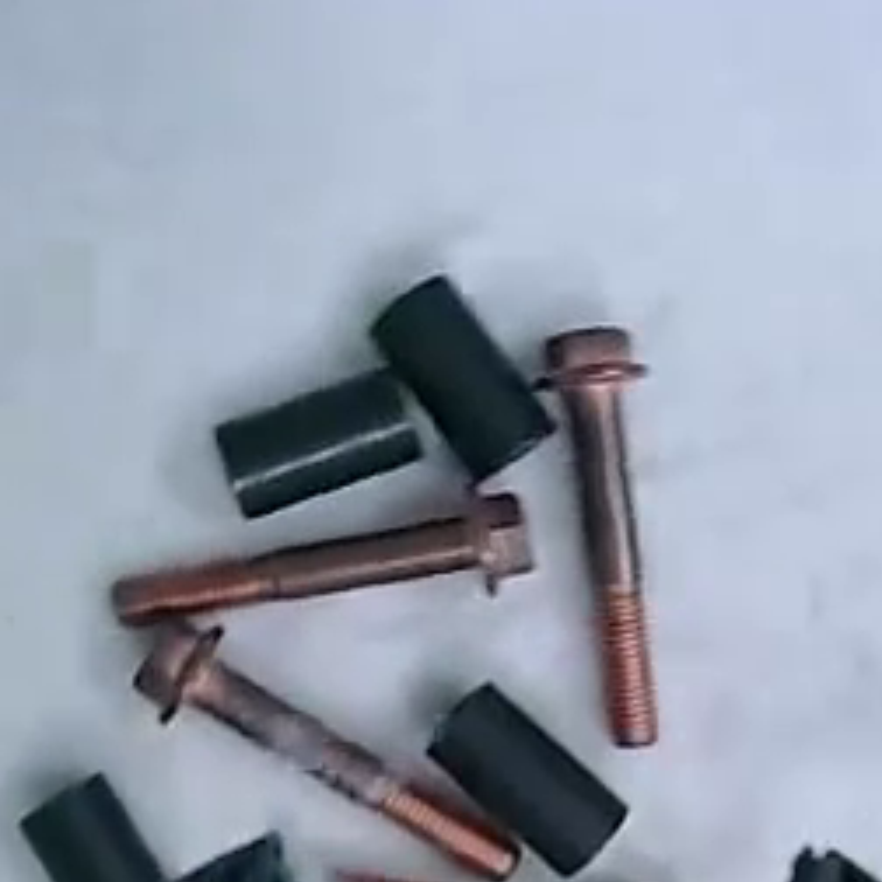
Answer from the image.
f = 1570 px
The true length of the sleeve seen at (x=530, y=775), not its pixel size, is 3.5 cm.
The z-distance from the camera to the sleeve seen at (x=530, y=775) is 26.2 cm.
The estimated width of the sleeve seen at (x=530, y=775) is 1.8 cm.
